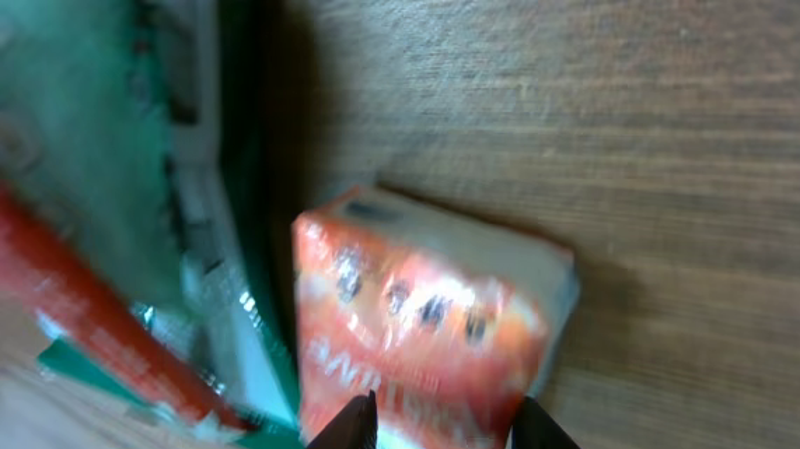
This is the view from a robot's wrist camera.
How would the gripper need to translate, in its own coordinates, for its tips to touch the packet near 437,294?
1mm to the left, 32mm up, 4mm back
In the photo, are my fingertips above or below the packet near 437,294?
below
